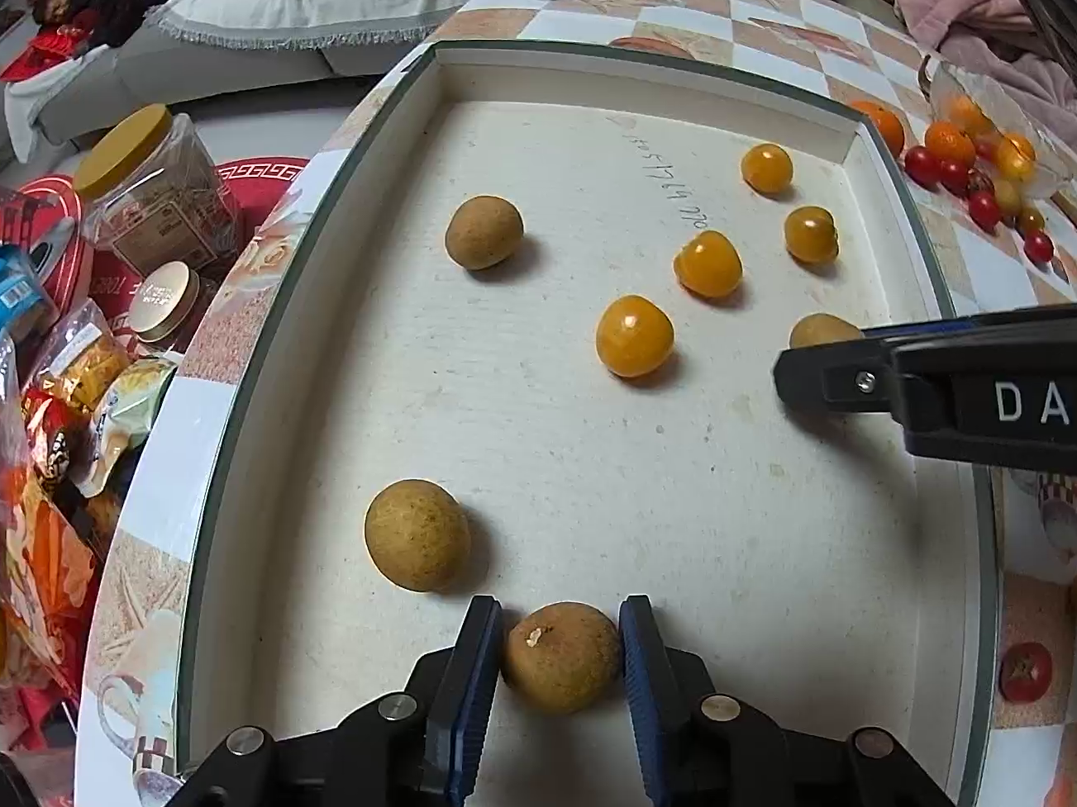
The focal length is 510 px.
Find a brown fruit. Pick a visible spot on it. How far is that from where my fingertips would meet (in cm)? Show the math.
Where the fingertips would meet: pixel (560, 612), depth ≈ 13.1 cm
Brown fruit: pixel (563, 656), depth ≈ 10.2 cm
Ahead = object depth - fingertip depth = 10.2 - 13.1 = -2.9 cm
Right of the fingertips ≈ 0.1 cm
Down from the fingertips ≈ 0.2 cm
Total distance = √(ahead² + right² + down²) = √((-2.9)² + 0.1² + 0.2²) = 2.9 cm
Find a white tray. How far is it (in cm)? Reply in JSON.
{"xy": [825, 566], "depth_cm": 13.5}
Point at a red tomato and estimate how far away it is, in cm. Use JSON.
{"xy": [949, 178], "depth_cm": 19.5}
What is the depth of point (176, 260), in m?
0.331
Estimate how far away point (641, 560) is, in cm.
13.4
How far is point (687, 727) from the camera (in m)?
0.073
